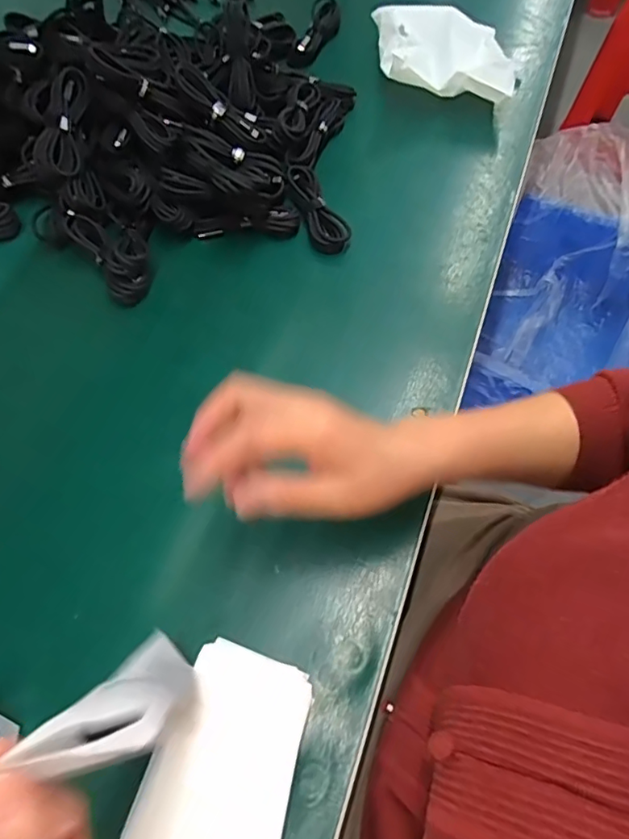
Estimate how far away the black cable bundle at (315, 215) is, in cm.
54.5
